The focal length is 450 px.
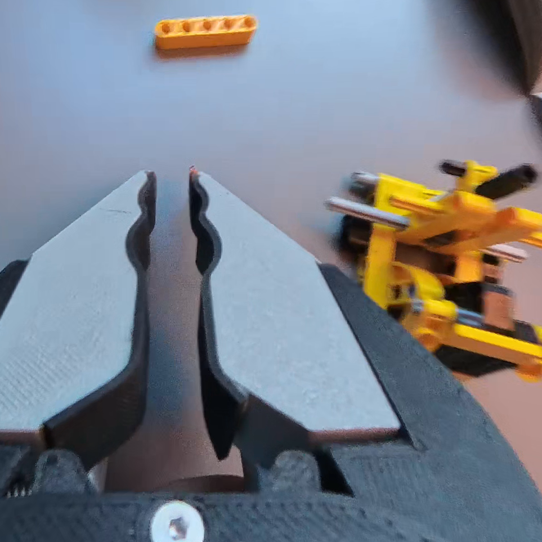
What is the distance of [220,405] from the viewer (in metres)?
0.076

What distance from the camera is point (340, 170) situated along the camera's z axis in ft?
0.581

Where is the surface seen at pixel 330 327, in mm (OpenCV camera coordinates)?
(9, 9, 86)

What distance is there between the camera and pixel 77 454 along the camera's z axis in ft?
0.218

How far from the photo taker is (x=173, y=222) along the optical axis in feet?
0.503

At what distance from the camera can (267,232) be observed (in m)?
0.107

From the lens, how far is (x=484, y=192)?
150 mm

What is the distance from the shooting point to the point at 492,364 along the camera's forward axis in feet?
0.485

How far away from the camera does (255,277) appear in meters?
0.094

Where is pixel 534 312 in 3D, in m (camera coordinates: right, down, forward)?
(0.091, 0.012, 0.193)

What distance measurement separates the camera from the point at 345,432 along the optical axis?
71 mm
